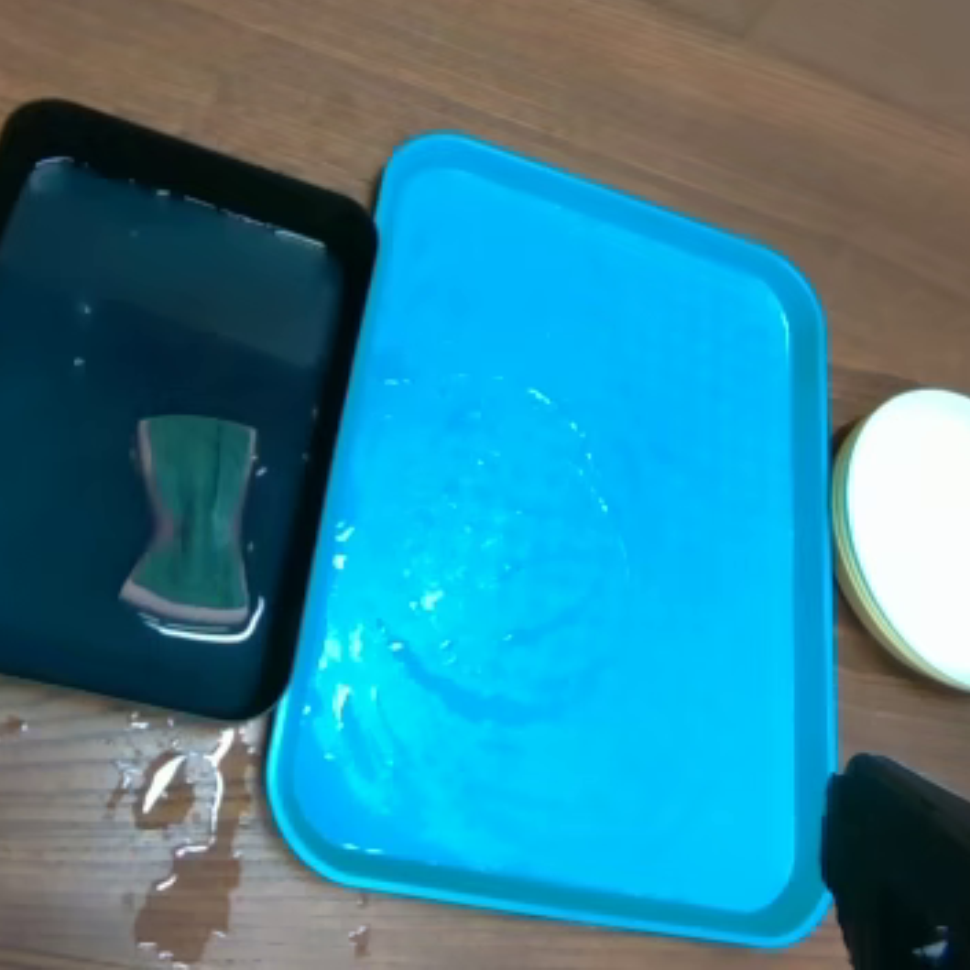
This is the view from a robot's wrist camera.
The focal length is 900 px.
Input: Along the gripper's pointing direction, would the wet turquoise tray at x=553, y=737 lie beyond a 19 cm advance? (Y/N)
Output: Y.
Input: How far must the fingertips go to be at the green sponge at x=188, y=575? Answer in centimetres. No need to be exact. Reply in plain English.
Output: Around 31 cm, I'd say.
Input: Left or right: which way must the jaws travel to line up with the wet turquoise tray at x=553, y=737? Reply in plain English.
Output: Easy: right.
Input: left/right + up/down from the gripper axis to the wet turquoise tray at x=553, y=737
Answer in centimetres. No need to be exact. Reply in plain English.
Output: The gripper should go 8 cm right and 24 cm down.
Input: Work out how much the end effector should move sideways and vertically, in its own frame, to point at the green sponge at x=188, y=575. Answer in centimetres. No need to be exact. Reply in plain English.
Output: The alignment correction needed for the green sponge at x=188, y=575 in the gripper's own frame is 9 cm left and 14 cm down.
